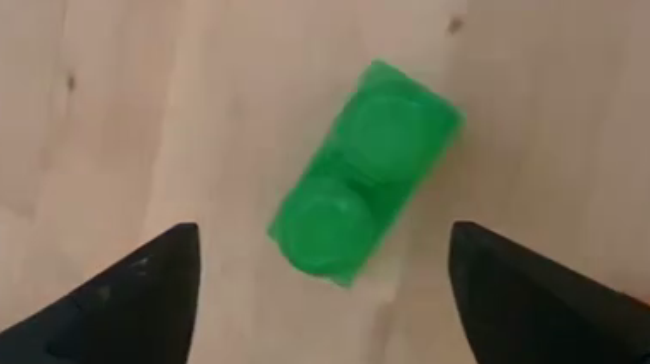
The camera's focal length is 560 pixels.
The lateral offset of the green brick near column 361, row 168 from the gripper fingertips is 10 millimeters right.
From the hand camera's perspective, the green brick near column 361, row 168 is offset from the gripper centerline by 5 millimeters up.
